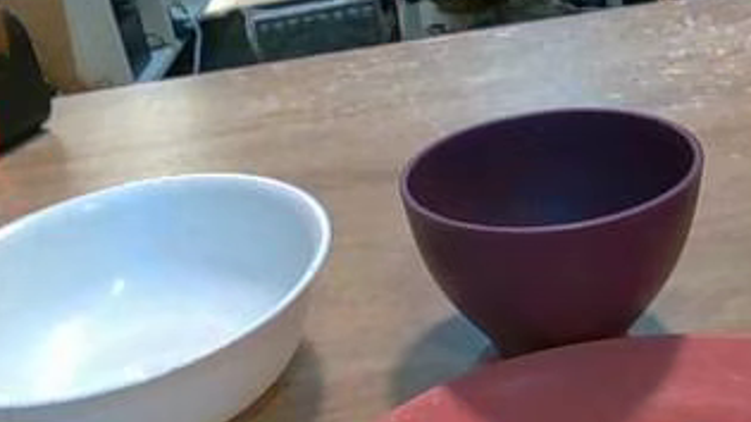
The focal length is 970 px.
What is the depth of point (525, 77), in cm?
57.7
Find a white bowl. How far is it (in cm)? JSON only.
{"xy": [96, 334], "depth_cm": 37.9}
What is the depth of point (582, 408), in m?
0.28
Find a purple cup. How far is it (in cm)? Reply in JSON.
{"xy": [540, 199], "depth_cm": 35.9}
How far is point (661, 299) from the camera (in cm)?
33.5
